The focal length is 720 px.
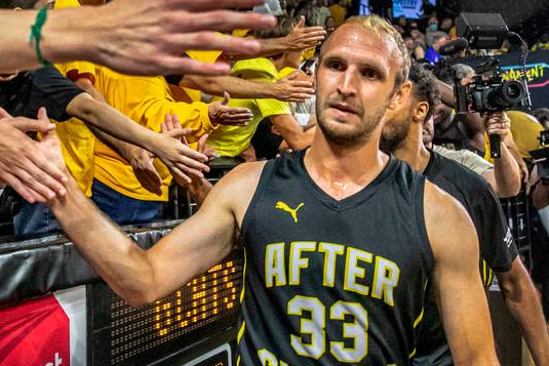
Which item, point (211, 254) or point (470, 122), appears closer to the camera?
point (211, 254)

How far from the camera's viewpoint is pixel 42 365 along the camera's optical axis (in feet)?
7.33

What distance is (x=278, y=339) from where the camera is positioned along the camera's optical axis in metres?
1.89

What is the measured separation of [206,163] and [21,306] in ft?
2.42

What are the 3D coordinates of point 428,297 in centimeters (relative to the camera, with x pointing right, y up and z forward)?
(60, -45, 280)

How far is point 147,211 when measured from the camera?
12.4 ft

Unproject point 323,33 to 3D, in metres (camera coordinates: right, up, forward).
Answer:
(0.25, 0.75, 3.67)

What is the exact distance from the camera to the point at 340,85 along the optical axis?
2071 mm

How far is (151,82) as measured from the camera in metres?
3.63

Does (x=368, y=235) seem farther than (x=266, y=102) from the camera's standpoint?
No

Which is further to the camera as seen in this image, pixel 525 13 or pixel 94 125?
pixel 525 13

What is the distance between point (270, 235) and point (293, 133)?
8.13 feet

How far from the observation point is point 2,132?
168 cm

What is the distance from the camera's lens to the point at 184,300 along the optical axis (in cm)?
306

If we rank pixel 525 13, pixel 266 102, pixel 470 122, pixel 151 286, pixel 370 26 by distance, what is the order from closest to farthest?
pixel 151 286, pixel 370 26, pixel 266 102, pixel 470 122, pixel 525 13

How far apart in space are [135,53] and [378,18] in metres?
1.33

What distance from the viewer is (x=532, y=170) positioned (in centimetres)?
668

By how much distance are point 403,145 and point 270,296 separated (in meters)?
1.37

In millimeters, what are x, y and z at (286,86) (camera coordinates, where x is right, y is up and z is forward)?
(60, 472, 3565)

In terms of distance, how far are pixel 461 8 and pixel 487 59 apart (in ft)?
52.1

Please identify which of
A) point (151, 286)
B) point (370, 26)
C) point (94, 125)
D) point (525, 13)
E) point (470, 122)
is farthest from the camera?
point (525, 13)

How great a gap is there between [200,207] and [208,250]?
14 centimetres

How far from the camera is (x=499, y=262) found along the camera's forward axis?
2809mm
